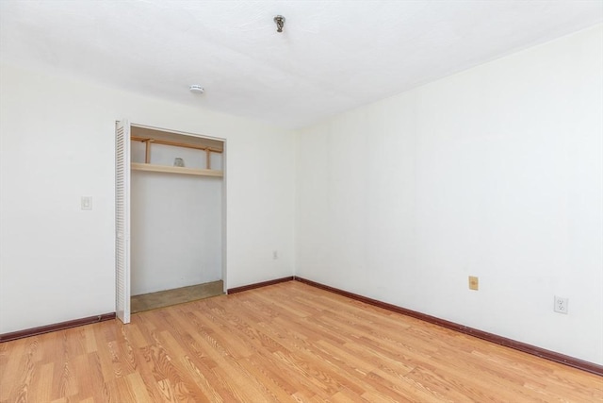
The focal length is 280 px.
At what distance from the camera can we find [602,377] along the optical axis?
1.79m

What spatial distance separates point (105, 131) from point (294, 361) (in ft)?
9.06

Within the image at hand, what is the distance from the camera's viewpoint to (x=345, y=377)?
1818mm

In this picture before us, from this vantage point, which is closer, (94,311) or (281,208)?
(94,311)

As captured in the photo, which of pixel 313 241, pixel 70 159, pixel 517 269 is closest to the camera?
pixel 517 269

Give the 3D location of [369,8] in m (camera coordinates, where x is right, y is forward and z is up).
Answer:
(0.40, 1.65, 1.14)

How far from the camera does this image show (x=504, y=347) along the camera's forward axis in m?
2.17

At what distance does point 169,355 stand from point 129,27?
2298 millimetres

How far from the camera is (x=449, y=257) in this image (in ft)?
8.38

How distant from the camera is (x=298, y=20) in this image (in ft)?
5.77

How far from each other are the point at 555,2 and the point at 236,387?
9.74 ft

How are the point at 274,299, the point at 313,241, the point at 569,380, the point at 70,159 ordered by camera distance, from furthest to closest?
the point at 313,241 → the point at 274,299 → the point at 70,159 → the point at 569,380

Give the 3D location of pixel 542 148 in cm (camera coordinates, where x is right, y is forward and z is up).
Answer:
(178, 207, 39)

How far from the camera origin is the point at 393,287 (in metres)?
2.98

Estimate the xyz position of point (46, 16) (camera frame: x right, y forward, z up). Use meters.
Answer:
(-1.57, 1.73, 1.14)

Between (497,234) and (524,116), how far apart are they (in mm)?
934

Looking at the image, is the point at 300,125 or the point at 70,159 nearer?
the point at 70,159

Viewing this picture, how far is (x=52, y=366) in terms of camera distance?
1.95 metres

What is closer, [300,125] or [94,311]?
[94,311]

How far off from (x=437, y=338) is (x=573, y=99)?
6.65 ft

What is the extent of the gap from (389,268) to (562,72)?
2136mm

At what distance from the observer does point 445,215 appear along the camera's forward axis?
8.49 ft

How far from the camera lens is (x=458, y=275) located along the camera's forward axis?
8.18 ft
